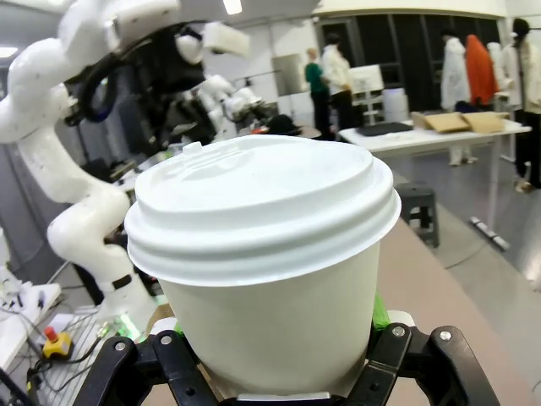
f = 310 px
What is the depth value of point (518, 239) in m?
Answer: 1.79 m from the camera.
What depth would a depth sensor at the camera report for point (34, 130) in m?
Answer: I'd estimate 0.53 m.
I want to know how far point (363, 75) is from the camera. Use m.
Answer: Somewhere near 4.50 m.
